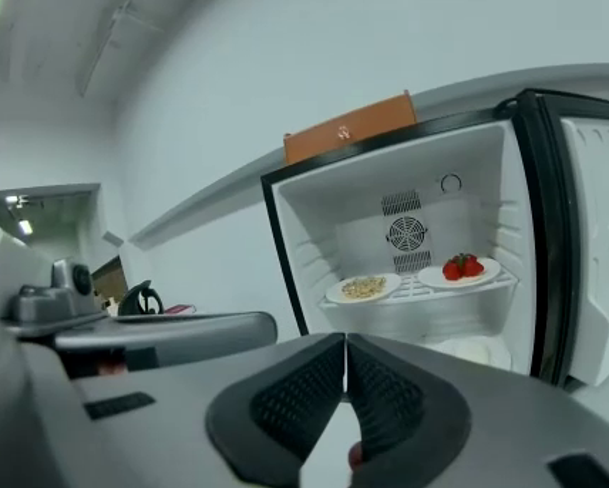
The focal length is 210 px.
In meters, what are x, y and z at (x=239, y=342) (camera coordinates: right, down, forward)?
(-0.033, 0.048, 0.103)

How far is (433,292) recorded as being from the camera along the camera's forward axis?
1.020 feet

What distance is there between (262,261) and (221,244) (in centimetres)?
35.3

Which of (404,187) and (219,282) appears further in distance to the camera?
(219,282)

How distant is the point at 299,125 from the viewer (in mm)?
783

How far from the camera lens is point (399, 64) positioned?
0.545 meters

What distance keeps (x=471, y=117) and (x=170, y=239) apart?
2.052m

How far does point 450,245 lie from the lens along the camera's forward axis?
16.31 inches

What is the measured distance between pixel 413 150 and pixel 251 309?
131.0cm

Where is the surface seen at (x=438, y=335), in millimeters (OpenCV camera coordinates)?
(306, 222, 421)

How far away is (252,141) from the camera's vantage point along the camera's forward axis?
91.7 cm

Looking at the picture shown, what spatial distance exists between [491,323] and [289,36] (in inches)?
50.13

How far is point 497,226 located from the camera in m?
0.284

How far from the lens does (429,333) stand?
1.445 feet

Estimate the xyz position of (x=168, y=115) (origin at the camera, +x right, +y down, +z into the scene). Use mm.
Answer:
(-977, -852, 1275)

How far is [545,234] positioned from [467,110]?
639 millimetres

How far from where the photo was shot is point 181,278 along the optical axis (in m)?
1.745

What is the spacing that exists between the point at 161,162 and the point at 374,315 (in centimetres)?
165.7

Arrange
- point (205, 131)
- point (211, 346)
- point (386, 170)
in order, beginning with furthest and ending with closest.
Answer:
point (205, 131) → point (386, 170) → point (211, 346)

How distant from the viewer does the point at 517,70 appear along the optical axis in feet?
1.123

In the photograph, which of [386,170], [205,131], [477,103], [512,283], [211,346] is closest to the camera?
[211,346]

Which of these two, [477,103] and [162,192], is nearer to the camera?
[477,103]

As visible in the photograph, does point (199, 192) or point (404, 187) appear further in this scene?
point (199, 192)
